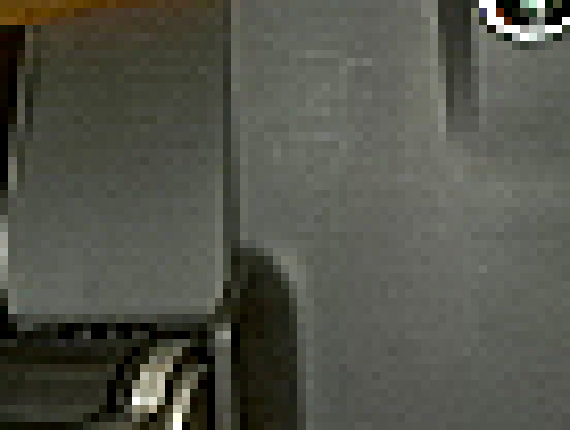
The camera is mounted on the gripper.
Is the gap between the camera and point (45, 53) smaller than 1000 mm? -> yes
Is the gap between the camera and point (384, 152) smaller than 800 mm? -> yes
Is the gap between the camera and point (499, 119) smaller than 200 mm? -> no
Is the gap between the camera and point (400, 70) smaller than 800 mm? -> yes
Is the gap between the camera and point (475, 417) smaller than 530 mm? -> yes
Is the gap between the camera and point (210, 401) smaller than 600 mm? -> yes
